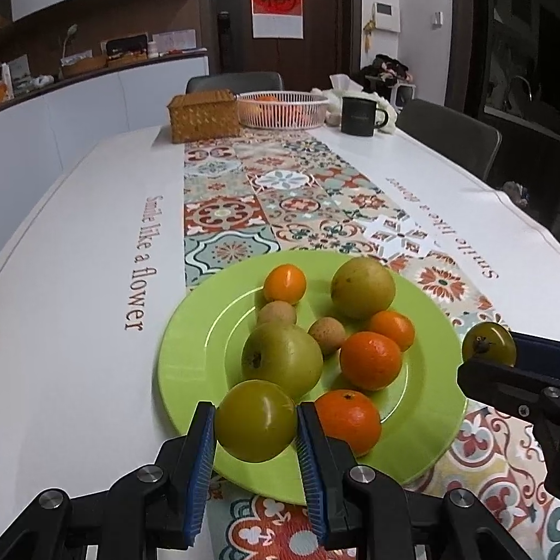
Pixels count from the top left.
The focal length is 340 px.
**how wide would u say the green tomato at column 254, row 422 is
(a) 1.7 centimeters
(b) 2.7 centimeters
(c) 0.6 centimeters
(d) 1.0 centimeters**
b

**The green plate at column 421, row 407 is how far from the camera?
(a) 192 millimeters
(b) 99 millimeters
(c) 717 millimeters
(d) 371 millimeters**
a

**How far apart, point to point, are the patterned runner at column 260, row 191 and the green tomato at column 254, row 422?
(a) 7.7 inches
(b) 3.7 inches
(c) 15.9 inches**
c

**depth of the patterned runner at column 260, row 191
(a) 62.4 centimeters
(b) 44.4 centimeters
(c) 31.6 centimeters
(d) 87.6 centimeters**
b

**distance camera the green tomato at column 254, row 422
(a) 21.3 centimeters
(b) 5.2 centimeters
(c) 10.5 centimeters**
c

